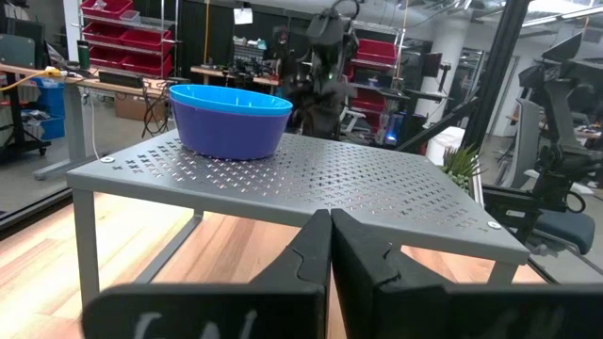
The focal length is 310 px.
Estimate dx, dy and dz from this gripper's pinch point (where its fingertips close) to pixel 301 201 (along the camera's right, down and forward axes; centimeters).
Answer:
(-1.2, 0.2, 11.5)

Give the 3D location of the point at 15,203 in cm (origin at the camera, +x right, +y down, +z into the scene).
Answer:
(-195.7, 21.2, 204.7)

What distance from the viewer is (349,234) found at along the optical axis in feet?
0.273

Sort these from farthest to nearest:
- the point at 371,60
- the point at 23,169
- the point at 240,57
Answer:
1. the point at 240,57
2. the point at 371,60
3. the point at 23,169

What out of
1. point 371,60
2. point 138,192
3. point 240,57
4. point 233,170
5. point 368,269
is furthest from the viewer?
point 240,57

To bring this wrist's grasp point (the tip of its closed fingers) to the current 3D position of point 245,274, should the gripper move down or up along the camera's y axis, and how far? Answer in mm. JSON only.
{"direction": "down", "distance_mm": 104}

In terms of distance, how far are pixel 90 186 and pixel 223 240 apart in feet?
0.766

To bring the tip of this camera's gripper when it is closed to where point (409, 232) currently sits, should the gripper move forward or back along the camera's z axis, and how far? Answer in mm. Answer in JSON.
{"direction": "forward", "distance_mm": 95}

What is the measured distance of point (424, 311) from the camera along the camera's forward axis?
0.136 ft

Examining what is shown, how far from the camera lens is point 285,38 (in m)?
4.399

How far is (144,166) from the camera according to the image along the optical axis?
23.7 centimetres

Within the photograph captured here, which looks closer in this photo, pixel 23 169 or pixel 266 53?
pixel 23 169

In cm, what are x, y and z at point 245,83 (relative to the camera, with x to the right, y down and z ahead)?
(-69.6, -105.9, 361.4)

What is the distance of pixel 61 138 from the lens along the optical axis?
3291 mm

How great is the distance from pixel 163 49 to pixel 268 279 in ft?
17.270

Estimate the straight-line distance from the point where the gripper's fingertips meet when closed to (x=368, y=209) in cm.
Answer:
12.4

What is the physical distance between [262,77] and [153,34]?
6.534ft

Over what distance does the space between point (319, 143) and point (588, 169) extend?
0.769 m

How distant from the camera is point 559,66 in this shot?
2.664ft

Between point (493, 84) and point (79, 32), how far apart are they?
18.364 feet

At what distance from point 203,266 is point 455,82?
14.652 ft

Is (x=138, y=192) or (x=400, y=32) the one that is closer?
(x=138, y=192)

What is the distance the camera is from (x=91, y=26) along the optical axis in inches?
180.29

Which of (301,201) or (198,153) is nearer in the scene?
(301,201)

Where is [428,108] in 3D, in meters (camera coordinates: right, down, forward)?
(1.523, -0.784, 3.731)

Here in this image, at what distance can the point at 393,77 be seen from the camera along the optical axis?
3907mm

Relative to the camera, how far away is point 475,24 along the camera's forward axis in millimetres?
3883
